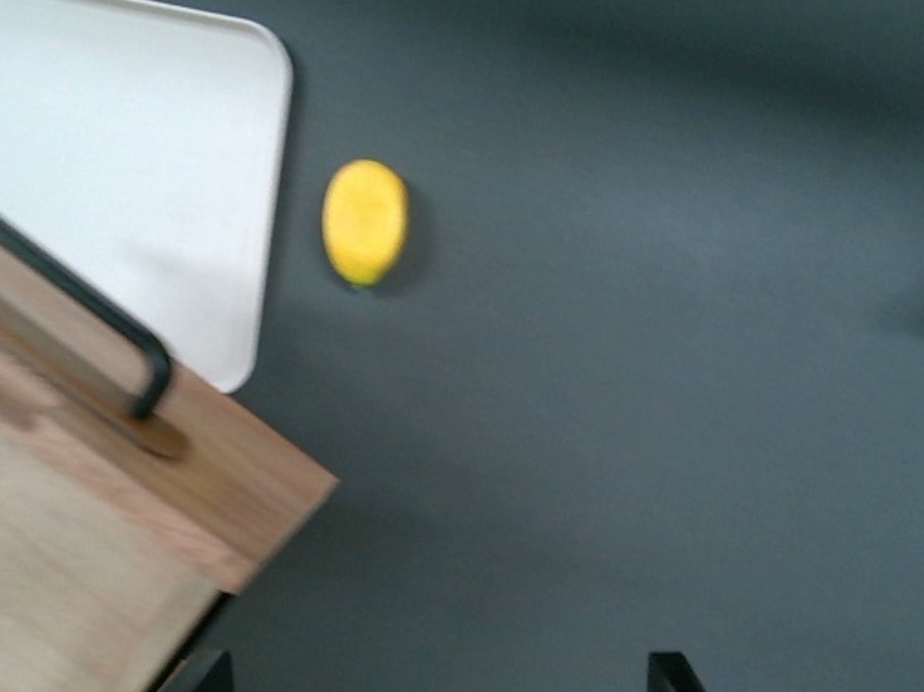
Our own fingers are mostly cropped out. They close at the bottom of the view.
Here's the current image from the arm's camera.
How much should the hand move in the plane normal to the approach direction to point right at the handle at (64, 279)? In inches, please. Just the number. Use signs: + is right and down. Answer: (-5.0, -3.6)
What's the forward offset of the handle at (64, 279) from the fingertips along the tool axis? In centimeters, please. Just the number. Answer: 8.9
